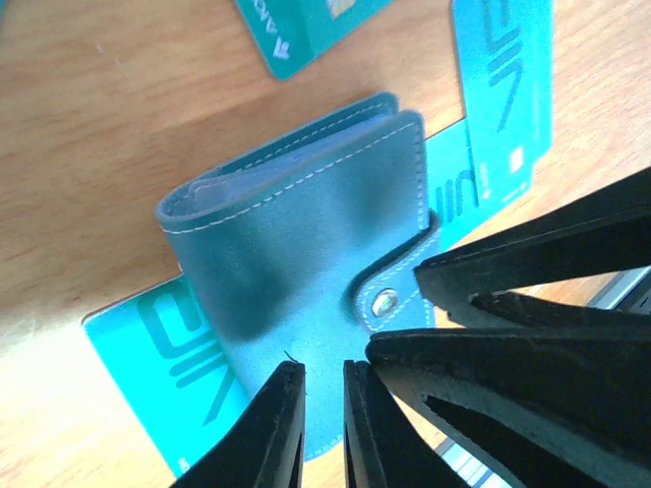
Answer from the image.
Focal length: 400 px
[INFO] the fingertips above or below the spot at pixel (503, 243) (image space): below
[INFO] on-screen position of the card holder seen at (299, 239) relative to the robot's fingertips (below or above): above
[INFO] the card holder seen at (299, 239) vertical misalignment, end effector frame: 3.1cm up
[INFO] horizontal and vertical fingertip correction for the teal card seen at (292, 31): 0.9cm left, 7.6cm up
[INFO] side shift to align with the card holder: 0.6cm left
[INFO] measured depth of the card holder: 9.4cm
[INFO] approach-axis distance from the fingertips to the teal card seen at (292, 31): 3.9cm
